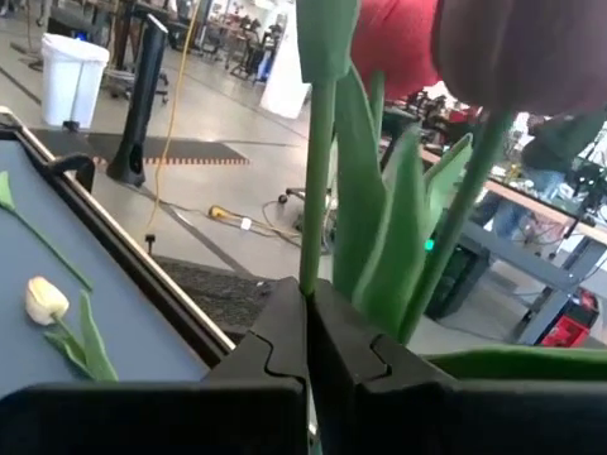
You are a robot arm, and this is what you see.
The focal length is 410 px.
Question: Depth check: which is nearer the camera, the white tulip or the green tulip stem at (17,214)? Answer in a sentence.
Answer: In the comparison between the white tulip and the green tulip stem at (17,214), the closer to the camera is the white tulip.

